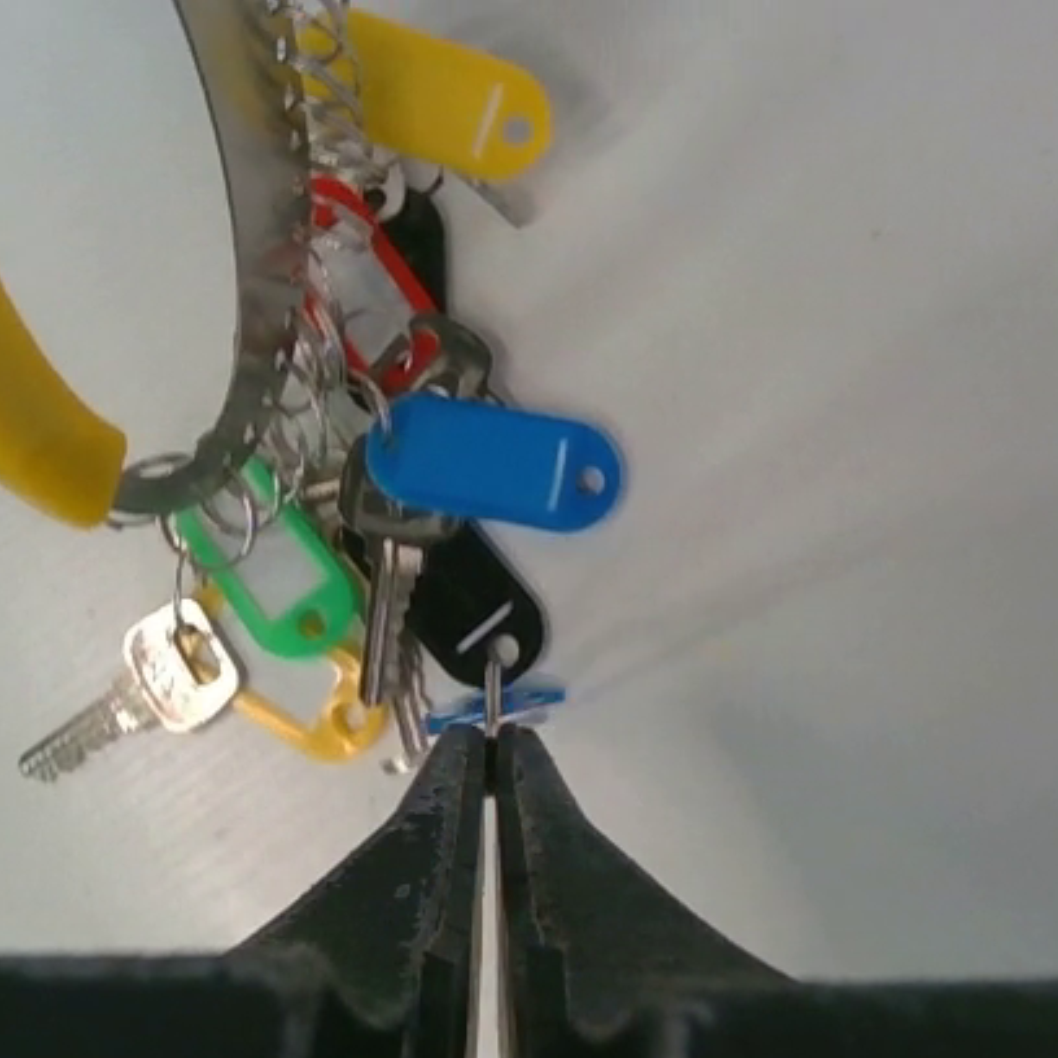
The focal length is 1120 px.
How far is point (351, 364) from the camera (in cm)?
22.2
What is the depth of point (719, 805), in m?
0.204
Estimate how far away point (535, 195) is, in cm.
22.4
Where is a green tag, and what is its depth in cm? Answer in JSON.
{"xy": [289, 587], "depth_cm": 22.1}
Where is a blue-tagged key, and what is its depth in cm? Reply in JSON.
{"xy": [481, 462], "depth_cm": 21.1}
